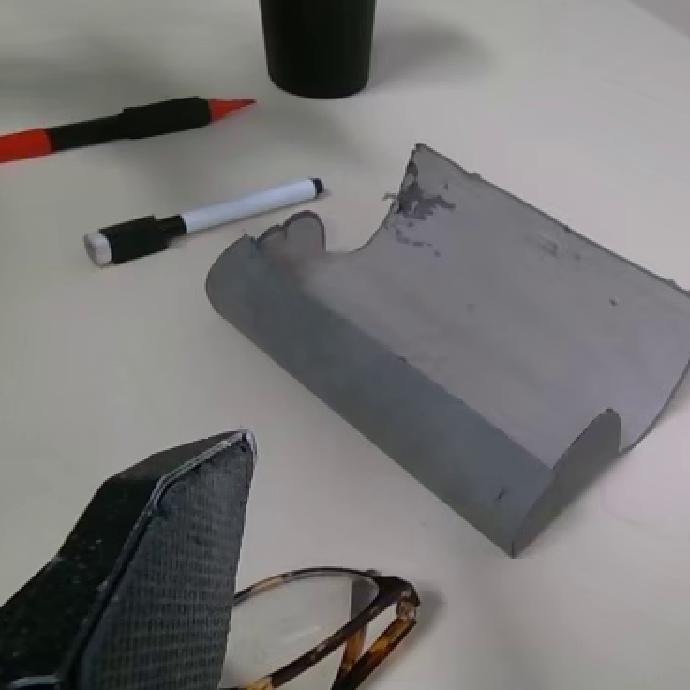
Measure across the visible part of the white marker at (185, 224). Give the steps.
True size ≈ 11.1 cm
Edges: (87, 253), (323, 185)
Apparent size = sqrt((323 - 87)^2 + (253 - 185)^2) = 246 px
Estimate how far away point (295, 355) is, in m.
0.263
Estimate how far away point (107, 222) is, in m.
0.322
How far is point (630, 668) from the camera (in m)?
0.201
